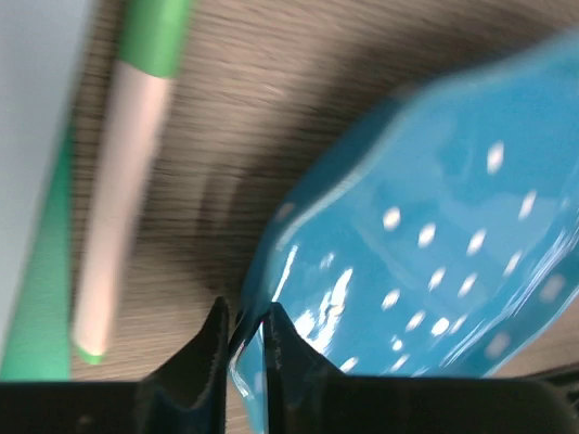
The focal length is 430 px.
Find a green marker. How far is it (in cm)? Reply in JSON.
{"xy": [153, 37], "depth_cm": 8.8}
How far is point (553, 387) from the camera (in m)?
0.398
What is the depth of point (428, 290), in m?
0.192
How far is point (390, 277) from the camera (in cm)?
17.7
